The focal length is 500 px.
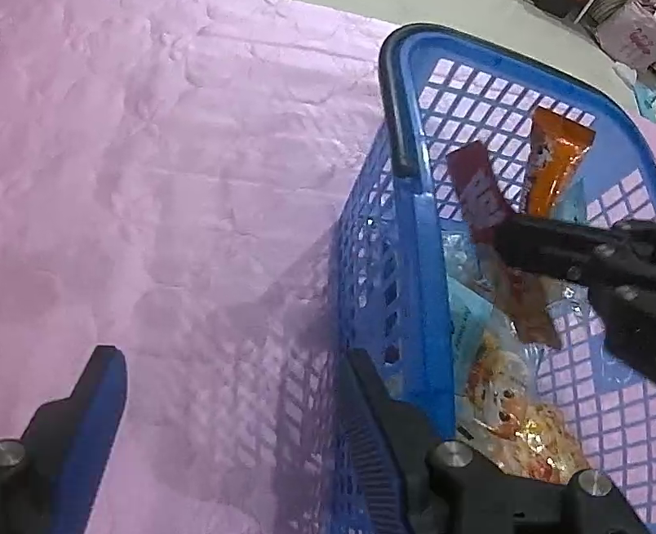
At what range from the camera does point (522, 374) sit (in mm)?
228

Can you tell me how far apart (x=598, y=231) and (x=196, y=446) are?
0.635ft

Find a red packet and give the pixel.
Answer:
(473, 177)

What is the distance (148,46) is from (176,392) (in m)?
0.24

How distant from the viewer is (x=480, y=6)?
138.5 cm

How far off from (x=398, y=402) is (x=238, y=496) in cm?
15.0

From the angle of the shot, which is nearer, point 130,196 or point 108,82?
point 130,196

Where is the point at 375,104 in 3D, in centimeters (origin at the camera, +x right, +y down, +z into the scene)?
(3.8, -11.8, 35.7)

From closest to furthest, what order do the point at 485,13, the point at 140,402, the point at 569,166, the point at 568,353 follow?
the point at 140,402
the point at 569,166
the point at 568,353
the point at 485,13

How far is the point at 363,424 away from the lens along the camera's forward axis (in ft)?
0.34

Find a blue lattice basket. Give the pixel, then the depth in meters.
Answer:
(461, 46), 0.213 meters

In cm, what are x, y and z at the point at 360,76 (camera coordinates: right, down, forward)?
(2.9, -14.5, 36.6)

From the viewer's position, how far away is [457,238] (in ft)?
0.97

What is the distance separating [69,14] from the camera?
0.997 ft

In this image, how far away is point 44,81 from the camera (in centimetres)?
27.2

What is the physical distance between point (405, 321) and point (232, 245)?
14.6 centimetres

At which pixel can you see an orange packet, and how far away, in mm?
(555, 161), 242 mm

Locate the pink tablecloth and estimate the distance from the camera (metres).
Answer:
(98, 185), 0.256 metres

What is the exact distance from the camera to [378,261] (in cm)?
20.7

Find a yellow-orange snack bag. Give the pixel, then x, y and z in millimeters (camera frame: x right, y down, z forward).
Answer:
(514, 414), at (86, 67, 210)

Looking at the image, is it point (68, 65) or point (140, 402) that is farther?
point (68, 65)

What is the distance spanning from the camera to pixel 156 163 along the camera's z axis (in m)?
0.28
